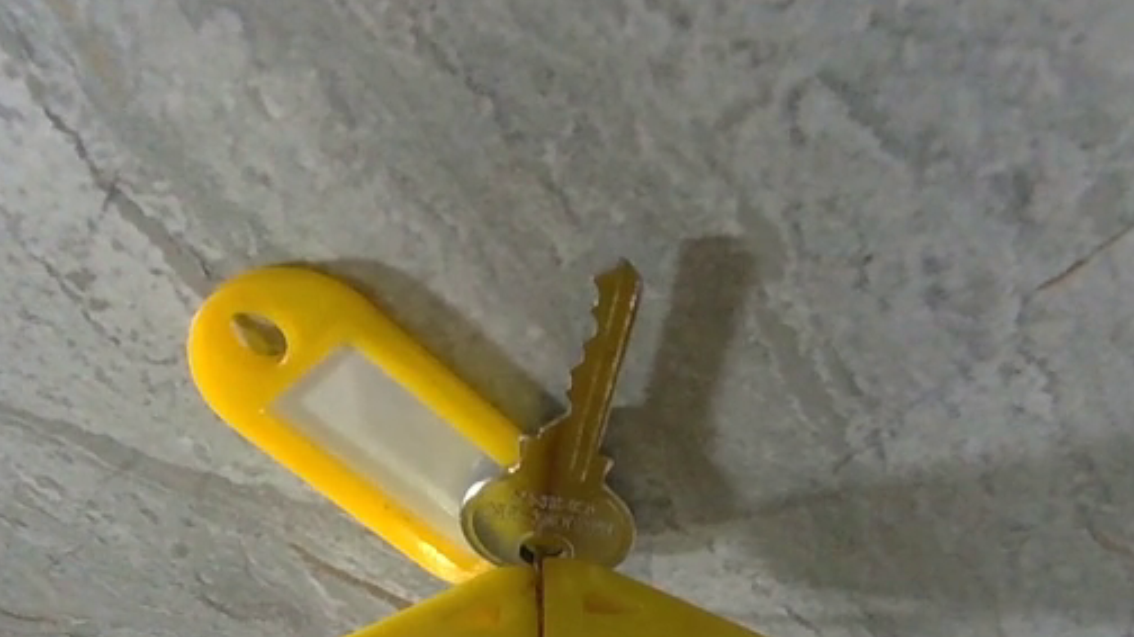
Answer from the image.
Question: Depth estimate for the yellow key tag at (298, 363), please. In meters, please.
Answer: 0.086 meters

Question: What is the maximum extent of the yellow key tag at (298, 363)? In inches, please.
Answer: 1.3 inches

